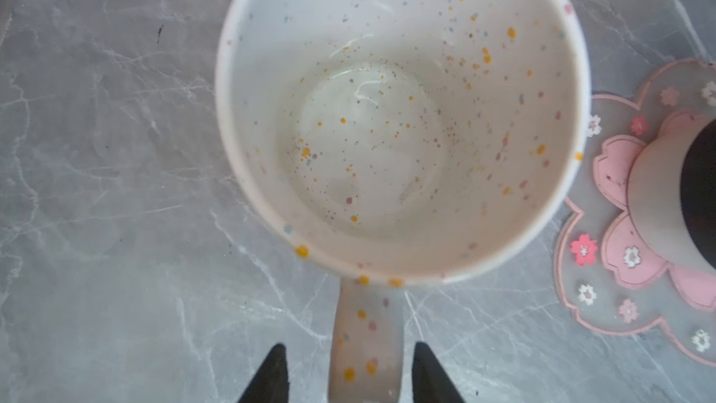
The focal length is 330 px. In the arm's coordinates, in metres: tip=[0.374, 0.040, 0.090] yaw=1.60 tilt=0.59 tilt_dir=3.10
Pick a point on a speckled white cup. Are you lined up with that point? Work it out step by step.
Speckled white cup: pixel (400, 88)
Spot straight below the gripper: (347, 365)
Offset right in the image: about 0.032 m
Offset up in the image: about 0.102 m
Image right, in the arm's axes = (cos(yaw), sin(yaw)) = (cos(1.60), sin(1.60)) = (-0.029, 1.000)
Image up, in the arm's axes = (-sin(yaw), cos(yaw)) = (-1.000, -0.029)
Move = offset right * image right + offset up * image up = 0.032 * (-0.029, 1.000) + 0.102 * (-1.000, -0.029) = (-0.103, 0.029) m
New position = tip + move = (0.374, 0.040) + (-0.103, 0.029) = (0.271, 0.069) m
Distance to move = sqrt((-0.103)^2 + 0.029^2) = 0.107 m
Lined up (within 0.02 m)? 0.107 >= 0.02, so no
